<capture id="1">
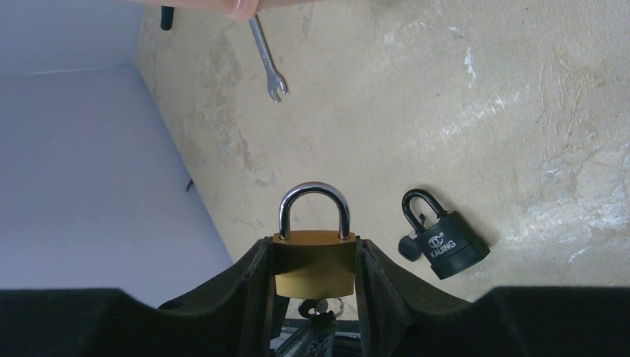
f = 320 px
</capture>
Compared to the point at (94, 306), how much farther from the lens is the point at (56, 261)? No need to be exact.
Around 585 millimeters.
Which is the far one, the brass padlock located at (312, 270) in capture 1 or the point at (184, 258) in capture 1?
The point at (184, 258) in capture 1.
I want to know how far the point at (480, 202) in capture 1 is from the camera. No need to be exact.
Around 287 millimeters.
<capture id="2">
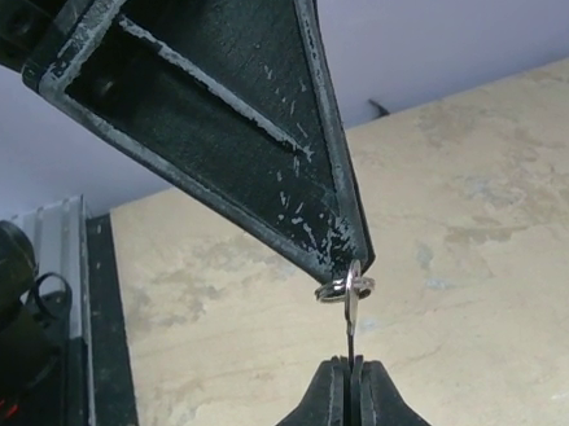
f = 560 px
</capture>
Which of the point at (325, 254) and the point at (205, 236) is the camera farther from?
The point at (205, 236).
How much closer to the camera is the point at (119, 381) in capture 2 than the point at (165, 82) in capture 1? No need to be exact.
252 millimeters.
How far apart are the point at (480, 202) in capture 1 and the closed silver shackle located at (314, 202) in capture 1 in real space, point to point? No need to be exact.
Around 232 millimeters.
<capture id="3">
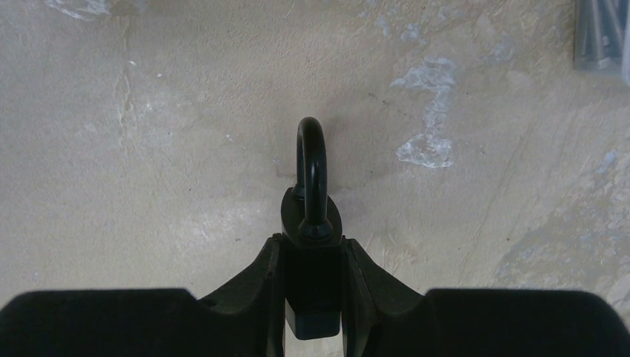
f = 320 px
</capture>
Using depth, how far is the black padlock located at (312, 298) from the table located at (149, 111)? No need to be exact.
Around 115 millimeters.
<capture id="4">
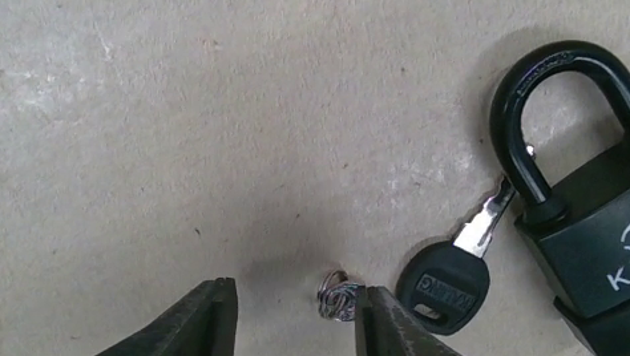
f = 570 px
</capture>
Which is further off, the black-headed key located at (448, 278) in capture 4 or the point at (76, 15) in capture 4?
The black-headed key located at (448, 278) in capture 4.
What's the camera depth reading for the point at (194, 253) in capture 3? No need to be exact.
Around 185 millimeters.
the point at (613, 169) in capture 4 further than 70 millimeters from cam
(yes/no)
Yes.
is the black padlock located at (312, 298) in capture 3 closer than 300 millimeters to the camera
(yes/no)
Yes.
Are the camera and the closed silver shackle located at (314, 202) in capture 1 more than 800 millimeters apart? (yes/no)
No.
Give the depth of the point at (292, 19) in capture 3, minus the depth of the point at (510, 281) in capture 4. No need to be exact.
-34 millimeters.
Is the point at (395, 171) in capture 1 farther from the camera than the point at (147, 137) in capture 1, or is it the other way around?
The point at (147, 137) in capture 1.
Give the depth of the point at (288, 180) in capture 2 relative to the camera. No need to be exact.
Around 138 millimeters.
